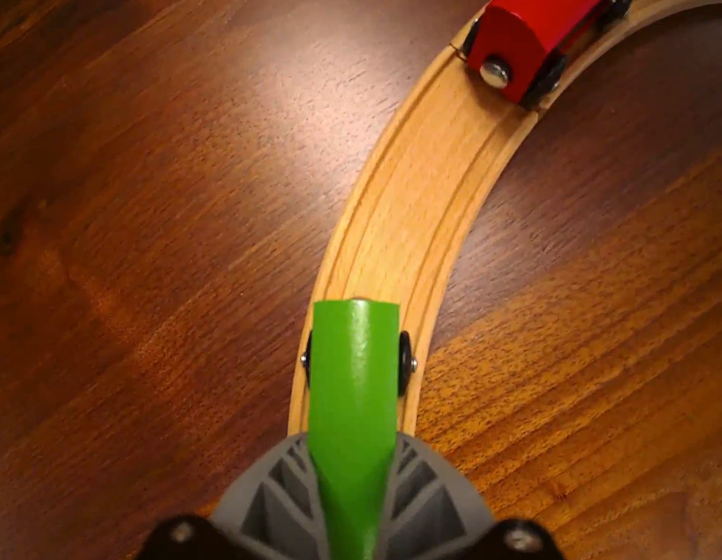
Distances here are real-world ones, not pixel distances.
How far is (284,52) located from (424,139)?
0.210 ft

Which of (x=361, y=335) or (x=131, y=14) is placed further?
(x=131, y=14)

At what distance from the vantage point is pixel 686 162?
159mm

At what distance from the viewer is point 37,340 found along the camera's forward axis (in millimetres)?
157

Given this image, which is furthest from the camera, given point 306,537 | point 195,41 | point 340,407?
point 195,41

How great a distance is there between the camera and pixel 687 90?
0.532ft

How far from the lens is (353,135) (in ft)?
0.533

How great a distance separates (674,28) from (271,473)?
0.706ft

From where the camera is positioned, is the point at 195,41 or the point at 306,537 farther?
the point at 195,41

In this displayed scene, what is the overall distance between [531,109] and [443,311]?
7.3cm

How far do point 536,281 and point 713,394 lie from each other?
77 millimetres

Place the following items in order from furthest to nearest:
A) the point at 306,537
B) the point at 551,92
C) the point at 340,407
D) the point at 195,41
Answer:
the point at 195,41 > the point at 551,92 > the point at 340,407 > the point at 306,537

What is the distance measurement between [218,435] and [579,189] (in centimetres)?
15.2

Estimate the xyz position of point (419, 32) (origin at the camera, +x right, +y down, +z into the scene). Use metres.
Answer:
(0.022, -0.091, 0.166)

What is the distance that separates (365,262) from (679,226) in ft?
0.375

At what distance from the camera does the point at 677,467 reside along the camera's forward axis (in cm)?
14.6

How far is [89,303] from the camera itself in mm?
158

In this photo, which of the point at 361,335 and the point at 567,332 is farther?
the point at 567,332

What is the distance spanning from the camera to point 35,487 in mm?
150

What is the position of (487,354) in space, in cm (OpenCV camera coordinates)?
(4.3, 2.5, 15.2)

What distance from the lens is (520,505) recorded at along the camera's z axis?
14.6 cm

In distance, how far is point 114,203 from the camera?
0.531ft

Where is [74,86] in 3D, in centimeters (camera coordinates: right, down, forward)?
(-11.2, -7.8, 16.8)
